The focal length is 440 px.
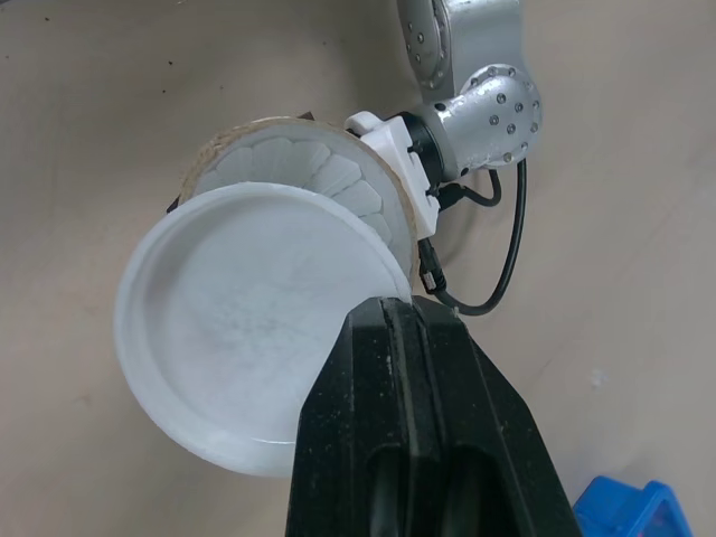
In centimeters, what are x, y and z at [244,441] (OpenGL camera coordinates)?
(-2.7, -4.1, -10.3)

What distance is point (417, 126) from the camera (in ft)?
0.732

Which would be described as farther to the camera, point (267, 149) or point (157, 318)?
point (267, 149)

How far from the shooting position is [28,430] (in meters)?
0.216

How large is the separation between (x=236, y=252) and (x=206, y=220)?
0.010 m

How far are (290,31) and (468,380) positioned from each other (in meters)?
0.261

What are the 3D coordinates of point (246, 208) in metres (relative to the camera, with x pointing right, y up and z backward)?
(-0.024, 0.013, -0.095)

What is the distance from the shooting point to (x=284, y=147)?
142 millimetres

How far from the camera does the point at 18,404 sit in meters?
0.214

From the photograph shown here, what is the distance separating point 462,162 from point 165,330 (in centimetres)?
17.6

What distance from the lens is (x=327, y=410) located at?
2.47 inches

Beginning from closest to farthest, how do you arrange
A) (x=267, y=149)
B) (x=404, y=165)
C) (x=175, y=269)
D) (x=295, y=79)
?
(x=175, y=269), (x=267, y=149), (x=404, y=165), (x=295, y=79)

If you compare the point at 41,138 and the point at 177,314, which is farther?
the point at 41,138

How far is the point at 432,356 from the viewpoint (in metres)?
0.068

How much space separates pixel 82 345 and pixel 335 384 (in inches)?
8.40

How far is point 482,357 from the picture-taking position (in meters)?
0.070

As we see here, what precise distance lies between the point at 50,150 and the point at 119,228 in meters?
0.048

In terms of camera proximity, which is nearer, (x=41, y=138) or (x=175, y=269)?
(x=175, y=269)

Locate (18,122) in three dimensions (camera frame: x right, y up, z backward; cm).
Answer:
(-16.3, 6.9, -20.8)

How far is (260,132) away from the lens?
137 millimetres

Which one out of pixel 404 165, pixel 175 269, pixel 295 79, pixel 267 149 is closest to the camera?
pixel 175 269

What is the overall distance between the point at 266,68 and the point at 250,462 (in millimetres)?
229

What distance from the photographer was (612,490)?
1.297ft
